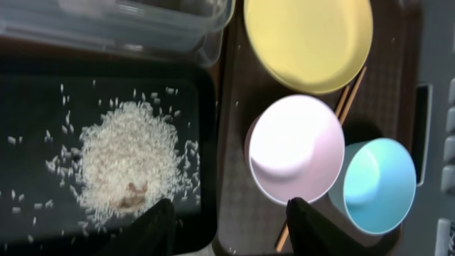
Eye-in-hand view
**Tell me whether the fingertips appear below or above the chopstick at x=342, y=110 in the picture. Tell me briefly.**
The fingertips appear below the chopstick at x=342, y=110 in the picture.

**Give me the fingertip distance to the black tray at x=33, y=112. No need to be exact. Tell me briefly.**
0.22 meters from the fingertips.

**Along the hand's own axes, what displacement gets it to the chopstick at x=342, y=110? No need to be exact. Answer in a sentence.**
Move 0.16 meters right, 0.05 meters down and 0.23 meters forward.

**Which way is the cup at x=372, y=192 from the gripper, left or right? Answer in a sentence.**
I'd say right.

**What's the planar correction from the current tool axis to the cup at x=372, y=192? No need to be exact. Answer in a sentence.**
In the tool frame, pointing the fingers straight at the cup at x=372, y=192 calls for a shift of 0.21 meters right and 0.16 meters down.

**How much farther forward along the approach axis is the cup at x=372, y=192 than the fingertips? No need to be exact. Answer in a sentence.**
The cup at x=372, y=192 is 0.19 meters ahead.

